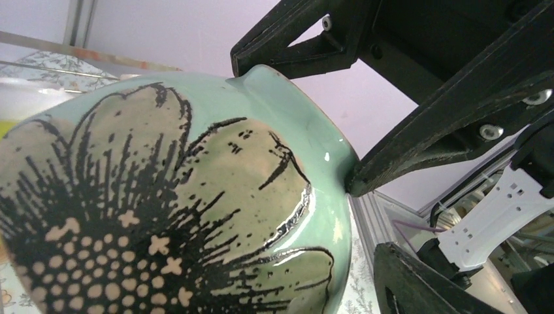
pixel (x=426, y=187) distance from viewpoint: 0.84 meters
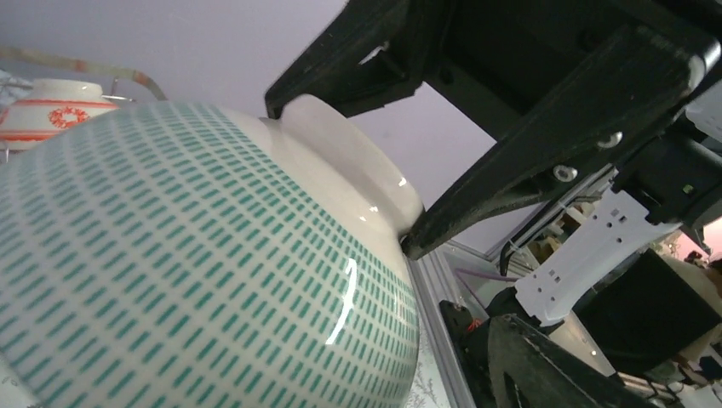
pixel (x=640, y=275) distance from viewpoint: 1.90 meters
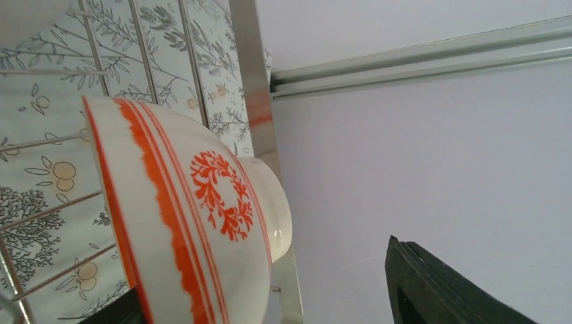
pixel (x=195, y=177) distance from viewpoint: 0.07 meters
